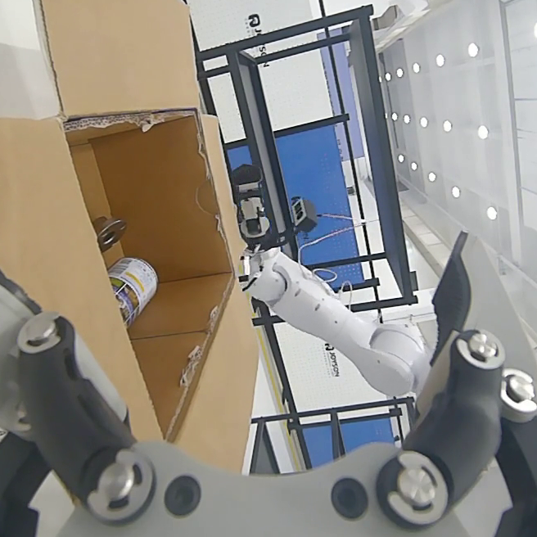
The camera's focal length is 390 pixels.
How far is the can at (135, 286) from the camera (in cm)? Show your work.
True size ≈ 6.5 cm
Edges: (126, 257), (143, 308)
Size in the image = √((143 − 126)² + (308 − 257)²) = 54 px
Depth = focal length × true size ÷ size in the image = 390 × 6.5 ÷ 54 = 46.9 cm
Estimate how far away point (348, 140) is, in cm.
311.9
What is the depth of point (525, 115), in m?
4.793
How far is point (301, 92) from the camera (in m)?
3.050
